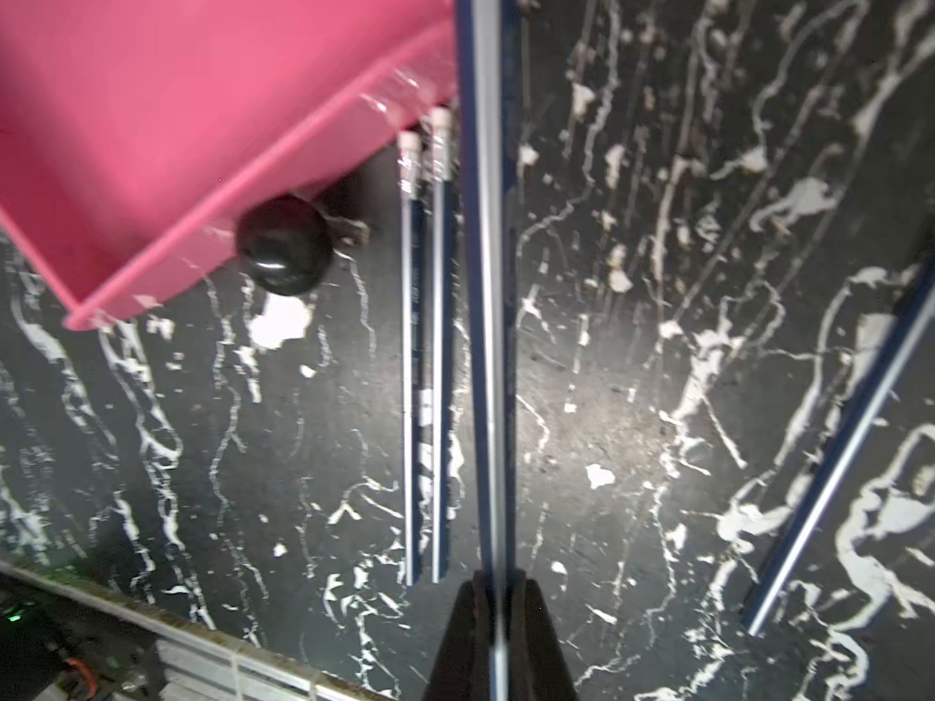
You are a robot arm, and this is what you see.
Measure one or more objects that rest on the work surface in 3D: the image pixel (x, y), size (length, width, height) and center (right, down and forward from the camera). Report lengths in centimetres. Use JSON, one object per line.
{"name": "black ball", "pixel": [283, 243], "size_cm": [2.6, 2.1, 3.7], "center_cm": [-5.3, -3.4, 15.1]}

